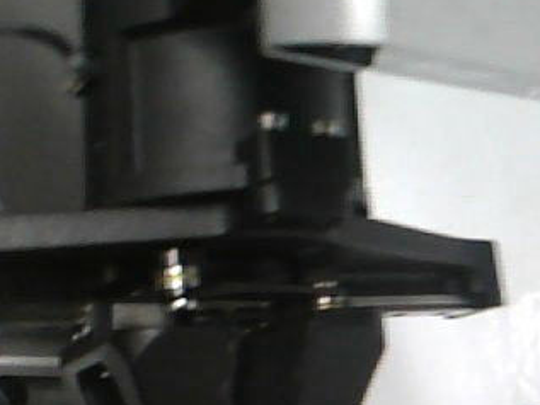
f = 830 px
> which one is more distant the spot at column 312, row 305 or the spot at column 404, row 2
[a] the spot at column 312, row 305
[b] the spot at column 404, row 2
a
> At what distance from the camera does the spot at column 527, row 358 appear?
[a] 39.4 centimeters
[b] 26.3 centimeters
a
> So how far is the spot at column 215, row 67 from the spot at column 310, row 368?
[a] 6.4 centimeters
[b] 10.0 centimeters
a
